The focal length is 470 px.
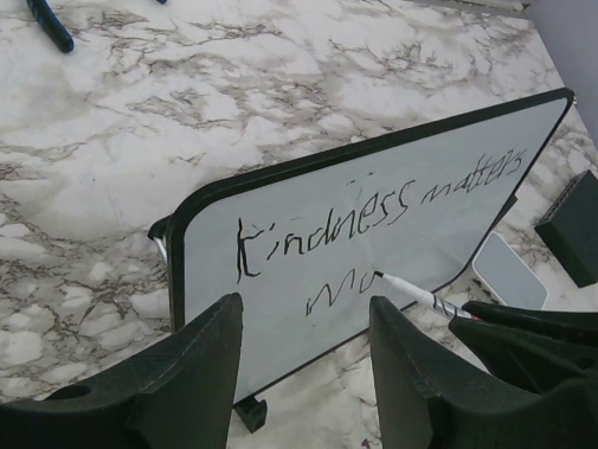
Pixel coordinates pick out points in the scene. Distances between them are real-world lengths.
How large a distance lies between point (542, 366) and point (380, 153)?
0.500ft

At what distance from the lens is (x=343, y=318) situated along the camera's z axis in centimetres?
33.5

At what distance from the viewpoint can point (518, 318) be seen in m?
0.272

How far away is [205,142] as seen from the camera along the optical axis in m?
0.422

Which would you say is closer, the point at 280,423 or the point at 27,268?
the point at 27,268

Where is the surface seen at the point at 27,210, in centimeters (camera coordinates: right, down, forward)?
(-19.2, -1.0, 33.9)

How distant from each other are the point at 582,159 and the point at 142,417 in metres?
0.789

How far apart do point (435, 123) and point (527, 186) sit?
43.8 centimetres

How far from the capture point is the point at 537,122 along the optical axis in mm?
300

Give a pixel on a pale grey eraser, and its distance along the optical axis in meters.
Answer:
(509,271), 0.498 meters

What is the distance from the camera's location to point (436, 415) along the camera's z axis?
5.9cm

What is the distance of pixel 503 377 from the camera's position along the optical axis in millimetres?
277

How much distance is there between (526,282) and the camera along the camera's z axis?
50.3cm

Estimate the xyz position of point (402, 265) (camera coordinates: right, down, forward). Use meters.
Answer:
(0.075, 0.030, 0.332)

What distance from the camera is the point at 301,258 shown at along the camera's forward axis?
24.0 centimetres

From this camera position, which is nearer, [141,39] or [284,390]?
[284,390]

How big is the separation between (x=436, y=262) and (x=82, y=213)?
0.906 ft
